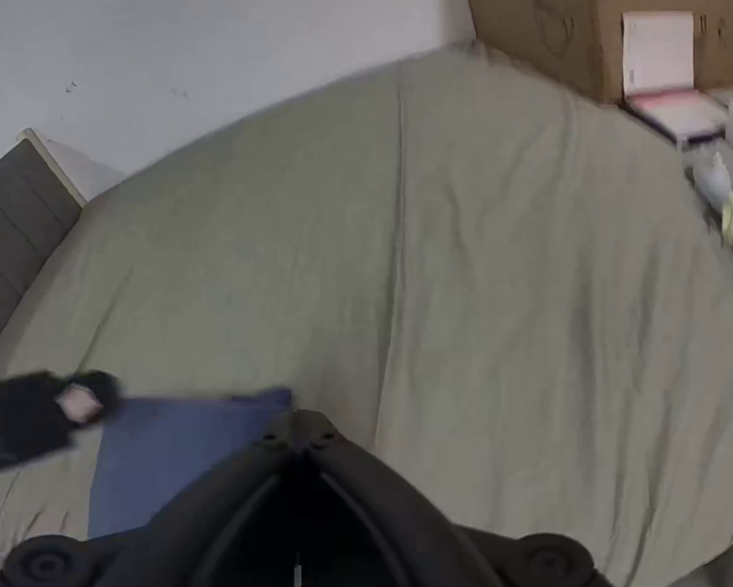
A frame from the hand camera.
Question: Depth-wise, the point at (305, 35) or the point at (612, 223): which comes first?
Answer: The point at (612, 223).

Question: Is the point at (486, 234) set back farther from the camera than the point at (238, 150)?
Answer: No.

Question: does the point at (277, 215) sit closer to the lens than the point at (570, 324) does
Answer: No.

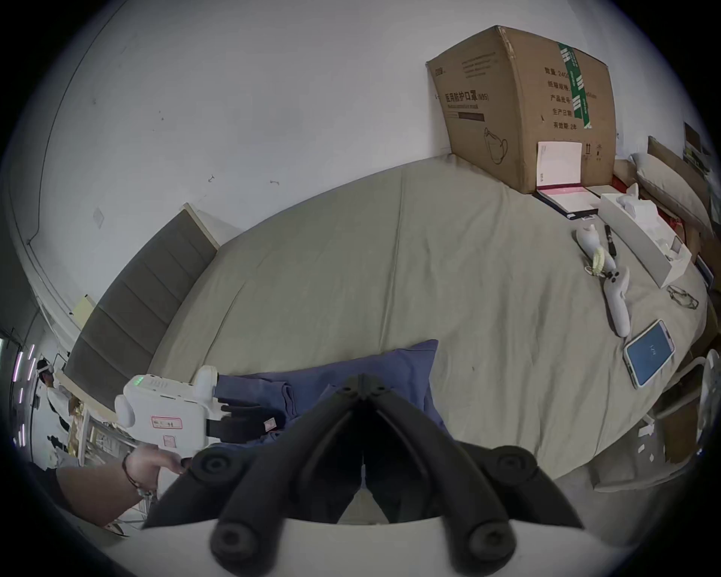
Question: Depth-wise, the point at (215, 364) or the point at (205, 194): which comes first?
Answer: The point at (215, 364).

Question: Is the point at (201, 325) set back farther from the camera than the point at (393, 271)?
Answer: Yes.

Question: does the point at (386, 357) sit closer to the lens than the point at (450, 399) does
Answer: No.

